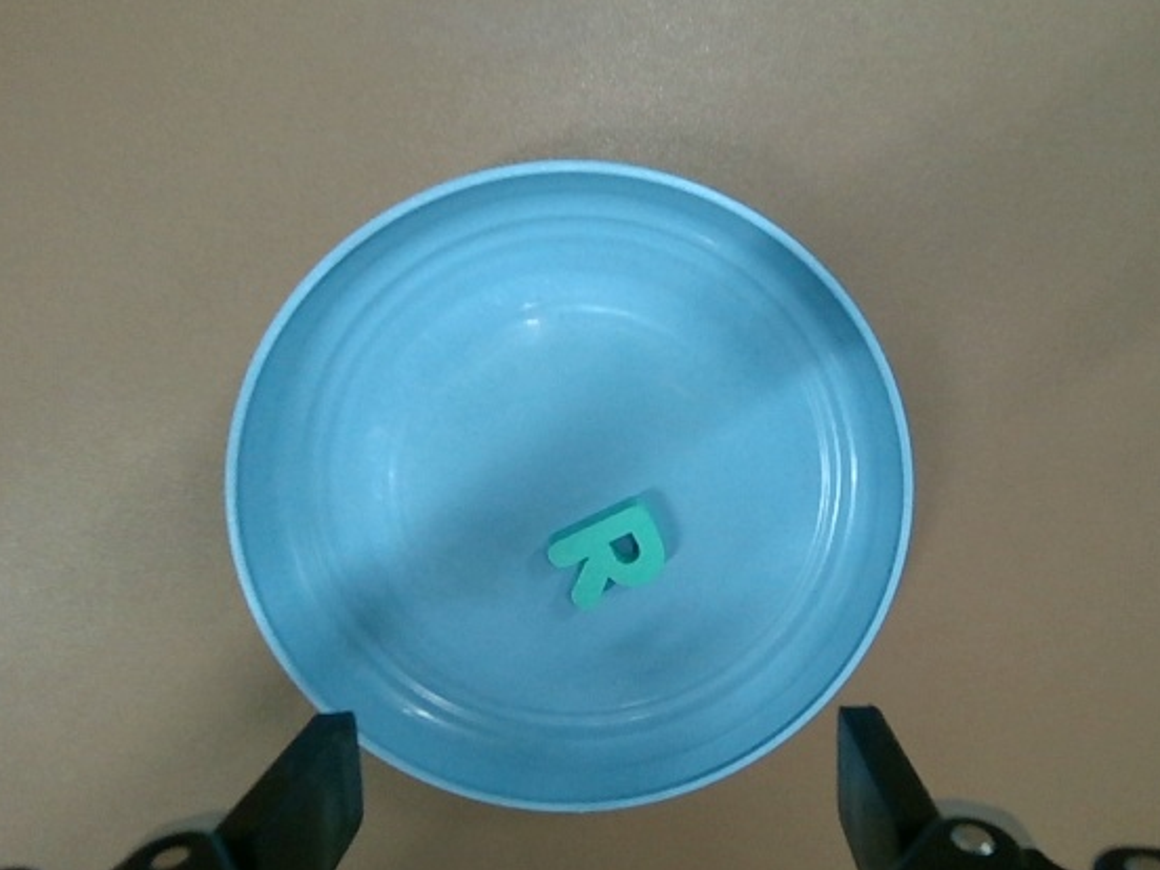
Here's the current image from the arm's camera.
[request] Does the blue plate located at column 568, row 494 have a width larger than 0.3 metres? (Y/N)
[reply] N
[request] Need depth of the blue plate located at column 568, row 494 from the camera. Roughly is fine.
[reply] approx. 0.26 metres
